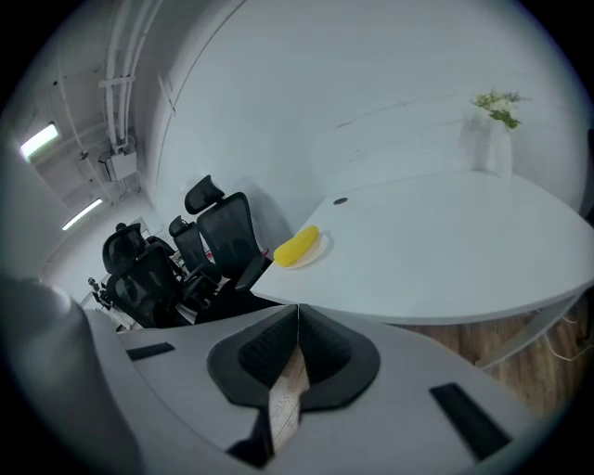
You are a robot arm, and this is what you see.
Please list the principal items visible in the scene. The scene contains a table, a yellow object on a pale plate, a vase of flowers, several office chairs and a gripper.
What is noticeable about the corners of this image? They are darkened.
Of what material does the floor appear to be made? Wood or wood-effect planks.
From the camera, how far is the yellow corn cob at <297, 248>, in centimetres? 35.6
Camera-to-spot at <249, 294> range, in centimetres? 87.7
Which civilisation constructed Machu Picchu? Machu Picchu was constructed by the Inca civilisation.
